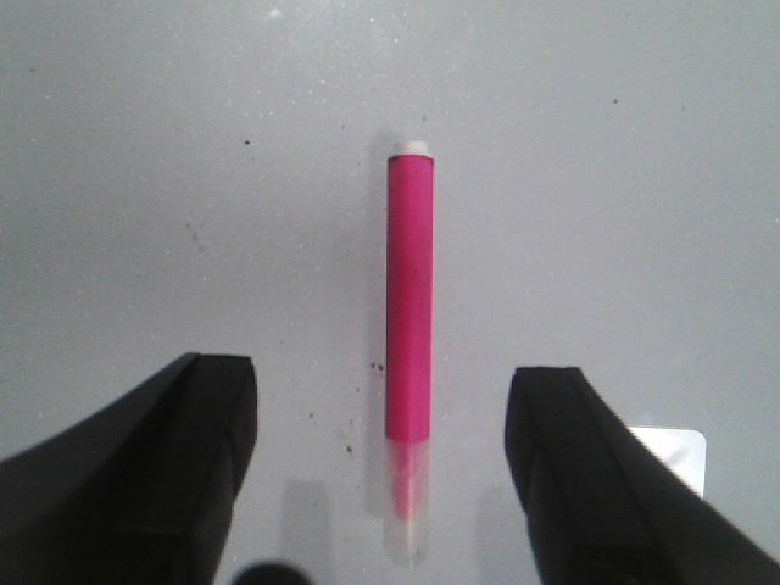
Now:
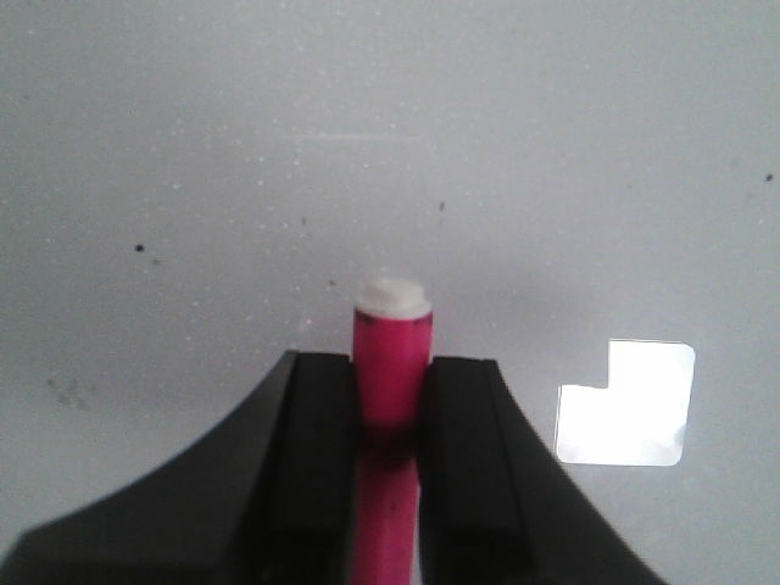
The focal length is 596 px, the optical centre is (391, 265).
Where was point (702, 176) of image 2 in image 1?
[581, 106]
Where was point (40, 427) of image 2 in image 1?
[174, 264]
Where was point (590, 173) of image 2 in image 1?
[514, 105]
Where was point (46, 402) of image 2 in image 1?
[180, 248]
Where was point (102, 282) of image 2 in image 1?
[220, 171]
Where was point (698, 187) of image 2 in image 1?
[580, 112]
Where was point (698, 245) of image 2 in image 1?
[583, 147]
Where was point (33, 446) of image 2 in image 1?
[169, 277]
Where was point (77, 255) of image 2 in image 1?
[206, 155]
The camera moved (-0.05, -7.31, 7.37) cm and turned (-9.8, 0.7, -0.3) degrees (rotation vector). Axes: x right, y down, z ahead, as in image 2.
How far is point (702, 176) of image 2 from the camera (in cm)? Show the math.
In image 1: (581, 106)
Lens distortion: small
Corrected for the turn = (581, 106) rotated by (9.8, -0.7, 0.3) degrees = (586, -8)
Disparity in y = -8 - 176 = -184 px
Pixels from centre = -8 - 265 = -273 px
Depth = (focal length × move down - pixels from centre × move ahead) / disparity = (596 × (-7.31) - (-273) × 7.37) / (-184) = (-4356.76 - (-2012.01)) / (-184) = -2344.75 / (-184) = 12.7 cm
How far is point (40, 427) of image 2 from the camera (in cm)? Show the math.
In image 1: (174, 264)
Lens distortion: small
Corrected for the turn = (174, 264) rotated by (9.8, -0.7, 0.3) degrees = (163, 160)
Disparity in y = 160 - 427 = -267 px
Pixels from centre = 160 - 265 = -105 px
Depth = (focal length × move down - pixels from centre × move ahead) / disparity = (596 × (-7.31) - (-105) × 7.37) / (-267) = (-4356.76 - (-773.85)) / (-267) = -3582.91 / (-267) = 13.4 cm
